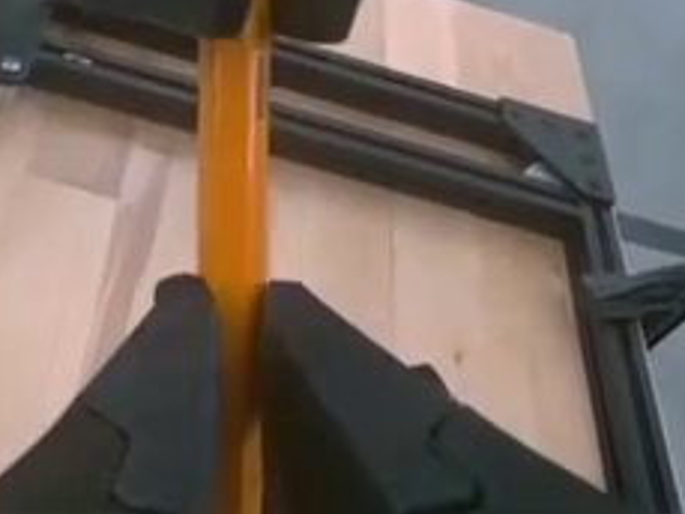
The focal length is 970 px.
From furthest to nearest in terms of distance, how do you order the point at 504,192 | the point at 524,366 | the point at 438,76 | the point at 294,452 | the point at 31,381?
the point at 438,76, the point at 504,192, the point at 524,366, the point at 31,381, the point at 294,452

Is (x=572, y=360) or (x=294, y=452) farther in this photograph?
(x=572, y=360)

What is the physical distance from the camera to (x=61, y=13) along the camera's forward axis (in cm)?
49.2

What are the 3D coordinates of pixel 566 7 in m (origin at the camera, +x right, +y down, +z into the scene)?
(0.522, -0.602, 2.461)

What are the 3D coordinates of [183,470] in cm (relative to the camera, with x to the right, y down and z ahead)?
(-1.1, 1.5, 6.7)

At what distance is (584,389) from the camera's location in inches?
19.70

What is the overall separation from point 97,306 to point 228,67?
1.073 ft

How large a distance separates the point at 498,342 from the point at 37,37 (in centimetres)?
26.9

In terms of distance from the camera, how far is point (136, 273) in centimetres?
43.4

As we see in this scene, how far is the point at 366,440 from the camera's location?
73 mm

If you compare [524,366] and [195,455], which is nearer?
[195,455]

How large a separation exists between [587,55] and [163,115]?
2023mm

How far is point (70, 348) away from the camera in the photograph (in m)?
0.40

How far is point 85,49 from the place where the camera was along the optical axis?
481mm

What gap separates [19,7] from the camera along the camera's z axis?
467 millimetres

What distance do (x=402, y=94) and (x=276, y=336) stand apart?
1.549 feet

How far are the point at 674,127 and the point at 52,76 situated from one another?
2.04 m

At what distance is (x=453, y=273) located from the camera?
1.679 ft

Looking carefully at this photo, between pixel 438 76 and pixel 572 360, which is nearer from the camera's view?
pixel 572 360

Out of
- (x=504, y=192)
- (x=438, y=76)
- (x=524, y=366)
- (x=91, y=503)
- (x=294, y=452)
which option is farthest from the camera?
(x=438, y=76)

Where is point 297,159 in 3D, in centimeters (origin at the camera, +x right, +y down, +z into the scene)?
(-2.5, -5.1, 51.6)

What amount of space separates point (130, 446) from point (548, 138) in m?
0.52

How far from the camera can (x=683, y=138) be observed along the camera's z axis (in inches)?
90.32
